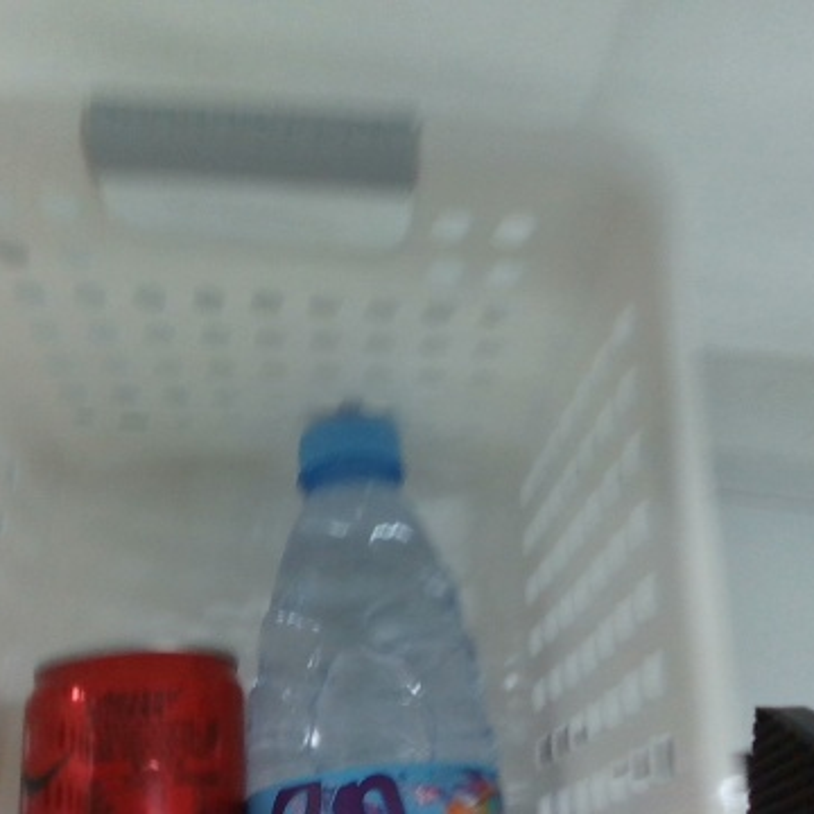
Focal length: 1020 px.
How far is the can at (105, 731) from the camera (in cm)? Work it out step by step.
Actual size: about 5.4 cm
Opposite edges: (23, 731), (245, 731)
Size in pixels = 245 - 23 = 222 px
Depth = focal length * actual size / size in pixels = 1020 * 5.4 / 222 = 24.8 cm
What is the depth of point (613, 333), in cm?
24.4
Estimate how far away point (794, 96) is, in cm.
23.5
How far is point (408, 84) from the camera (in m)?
0.238
